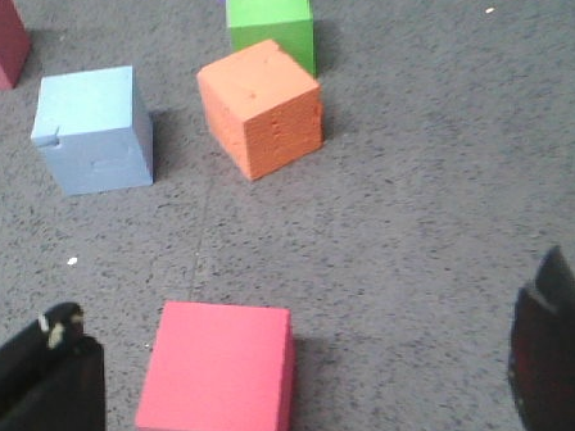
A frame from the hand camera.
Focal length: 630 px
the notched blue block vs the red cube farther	The notched blue block.
